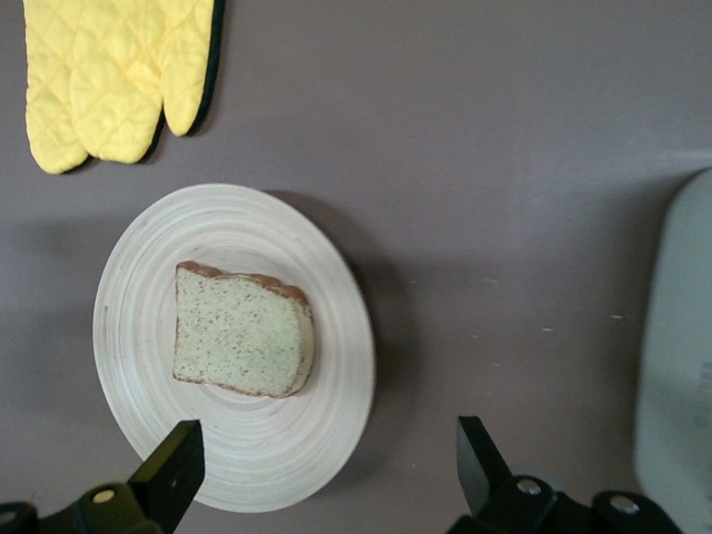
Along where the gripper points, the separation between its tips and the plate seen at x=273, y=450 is 22.0 centimetres.
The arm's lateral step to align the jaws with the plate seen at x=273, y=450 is 6.6 centimetres left.
